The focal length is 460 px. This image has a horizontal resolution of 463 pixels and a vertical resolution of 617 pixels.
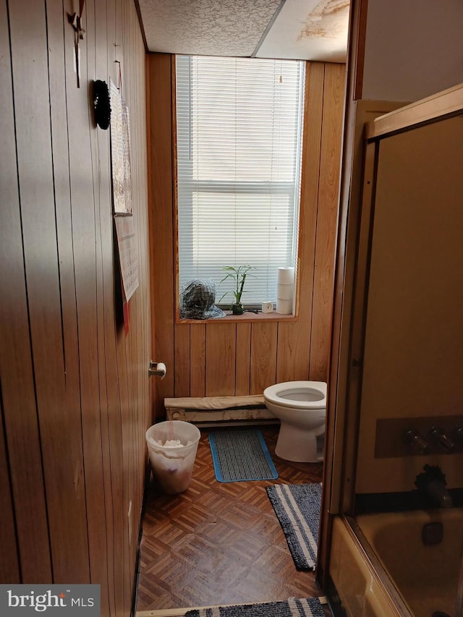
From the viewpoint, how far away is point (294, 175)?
3248mm

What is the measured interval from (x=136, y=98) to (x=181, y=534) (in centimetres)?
205

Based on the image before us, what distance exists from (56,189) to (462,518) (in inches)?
74.4

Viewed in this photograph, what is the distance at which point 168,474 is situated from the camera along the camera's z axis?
7.88ft

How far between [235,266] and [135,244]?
1.64 m

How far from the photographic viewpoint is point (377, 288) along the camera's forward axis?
171 centimetres

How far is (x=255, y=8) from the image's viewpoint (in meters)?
2.11

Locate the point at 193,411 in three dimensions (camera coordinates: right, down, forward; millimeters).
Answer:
(-262, 709, 3150)

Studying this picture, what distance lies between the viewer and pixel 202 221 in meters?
3.24

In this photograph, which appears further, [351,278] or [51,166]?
[351,278]

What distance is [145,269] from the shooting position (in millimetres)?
2502

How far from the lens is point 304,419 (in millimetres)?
2738

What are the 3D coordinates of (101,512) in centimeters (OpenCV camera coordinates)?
(-30, 48, 107)

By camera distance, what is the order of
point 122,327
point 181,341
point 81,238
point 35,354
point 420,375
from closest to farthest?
1. point 35,354
2. point 81,238
3. point 122,327
4. point 420,375
5. point 181,341

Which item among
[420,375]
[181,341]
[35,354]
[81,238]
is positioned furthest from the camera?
[181,341]

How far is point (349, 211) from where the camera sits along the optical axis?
5.29 ft

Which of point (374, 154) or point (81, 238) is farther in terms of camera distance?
point (374, 154)

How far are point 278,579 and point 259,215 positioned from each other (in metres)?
2.26

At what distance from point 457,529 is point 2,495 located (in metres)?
1.83

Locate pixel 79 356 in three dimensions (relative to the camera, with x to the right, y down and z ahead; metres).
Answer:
(-0.28, 0.09, 0.85)

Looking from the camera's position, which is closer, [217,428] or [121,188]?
[121,188]

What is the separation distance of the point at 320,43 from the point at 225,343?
1.94 m

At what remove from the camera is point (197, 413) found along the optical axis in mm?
3156
